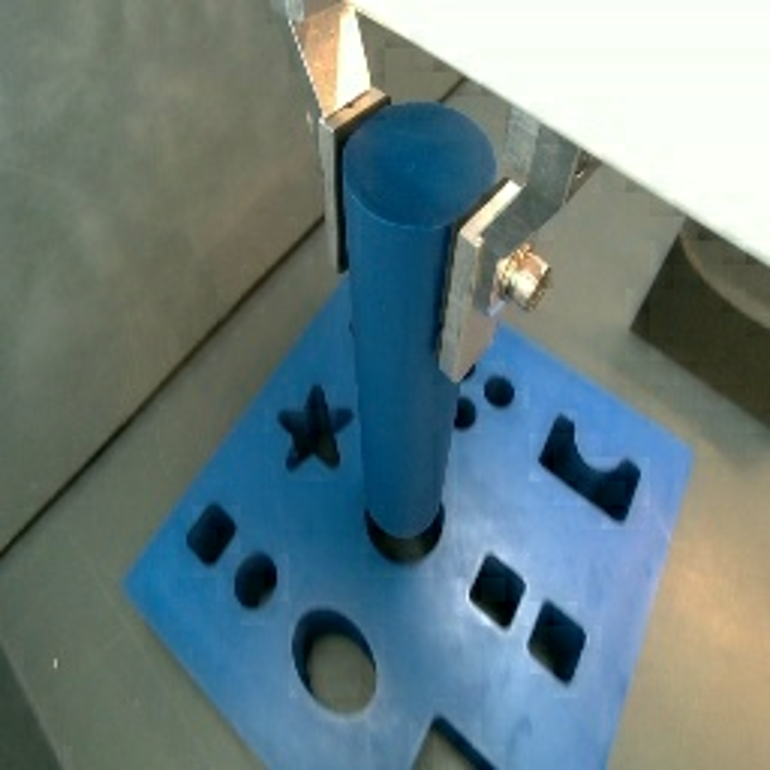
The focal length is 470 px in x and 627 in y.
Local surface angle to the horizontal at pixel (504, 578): 84°
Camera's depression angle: 56°
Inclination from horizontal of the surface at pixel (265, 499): 1°
